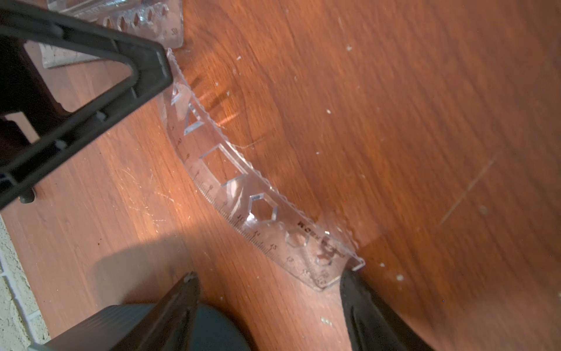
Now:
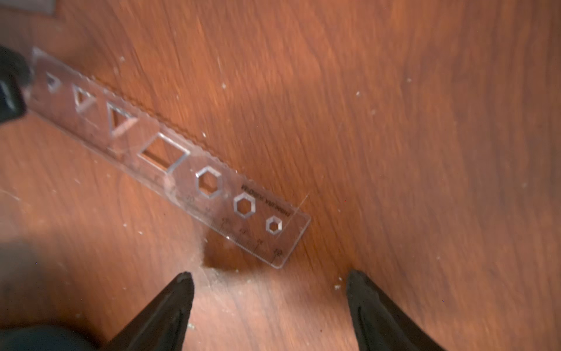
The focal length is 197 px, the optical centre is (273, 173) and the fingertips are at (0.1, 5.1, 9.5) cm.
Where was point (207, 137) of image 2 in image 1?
[332, 112]
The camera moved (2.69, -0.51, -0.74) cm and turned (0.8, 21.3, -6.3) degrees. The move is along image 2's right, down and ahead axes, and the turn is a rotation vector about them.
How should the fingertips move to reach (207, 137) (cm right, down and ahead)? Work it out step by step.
Same point in image 1: (332, 112)
Lens distortion: small
With the camera's turn undone = (332, 112) rotated by (-0.8, -21.3, 6.3) degrees = (263, 120)
Parallax in x = 263 − 207 = 56 px
Pixels from centre = 263 − 273 = -10 px
Depth = (focal length × move right − pixels from centre × move ahead) ÷ parallax = (197 × 2.69 − (-10) × (-0.74)) ÷ 56 = (529.93 − 7.4) ÷ 56 = 522.53 ÷ 56 = 9.3 cm
Right of the camera = (x − centre x) × depth ÷ focal length = (207 − 273) × 9.3 ÷ 197 = -3.1 cm
Down from the camera = (y − centre y) × depth ÷ focal length = (137 − 173) × 9.3 ÷ 197 = -1.7 cm
From the fingertips = (right, down, depth) − fingertips = (-3.1, -1.7, 9.3) − (0.1, 5.1, 9.5) = (-3.2, -6.8, -0.2) cm
Between the fingers? no
